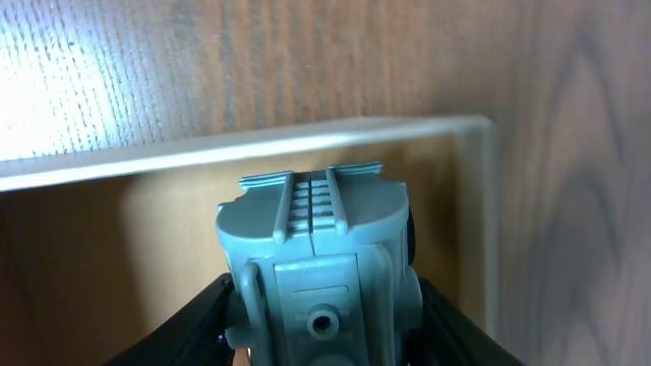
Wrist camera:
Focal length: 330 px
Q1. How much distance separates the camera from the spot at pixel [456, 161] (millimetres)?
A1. 208mm.

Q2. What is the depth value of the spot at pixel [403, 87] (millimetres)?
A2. 190mm.

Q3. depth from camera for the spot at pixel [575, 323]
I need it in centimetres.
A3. 26.2cm.

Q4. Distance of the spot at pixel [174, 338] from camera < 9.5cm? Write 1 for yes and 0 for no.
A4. 1

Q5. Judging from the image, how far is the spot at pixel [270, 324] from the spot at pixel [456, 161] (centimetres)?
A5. 17.0cm.

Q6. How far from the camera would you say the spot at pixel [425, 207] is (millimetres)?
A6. 209mm.

